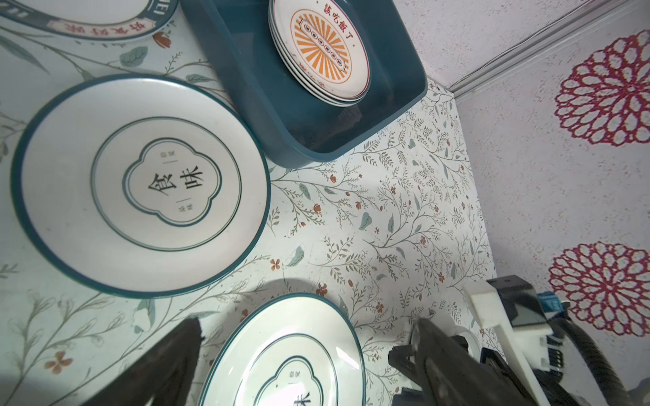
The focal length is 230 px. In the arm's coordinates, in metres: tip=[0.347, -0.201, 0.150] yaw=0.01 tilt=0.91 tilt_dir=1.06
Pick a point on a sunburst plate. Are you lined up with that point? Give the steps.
Sunburst plate: pixel (320, 49)
Where the gripper would land, going straight down: (219, 300)
Error right in the picture: about 0.103 m
Error up in the picture: about 0.316 m
Picture right, in the arm's axes = (cos(yaw), sin(yaw)) = (cos(0.01), sin(0.01)) = (1.000, 0.010)
Picture up, in the arm's axes = (-sin(yaw), cos(yaw)) = (-0.010, 1.000)
Move = error right * picture right + error up * picture up = 0.103 * (1.000, 0.010) + 0.316 * (-0.010, 1.000) = (0.100, 0.317) m
Goal = tip + move = (0.347, -0.201) + (0.100, 0.317) = (0.447, 0.116) m
Distance to move = sqrt(0.100^2 + 0.317^2) = 0.332 m
Lined up (within 0.02 m)? 0.332 >= 0.02, so no
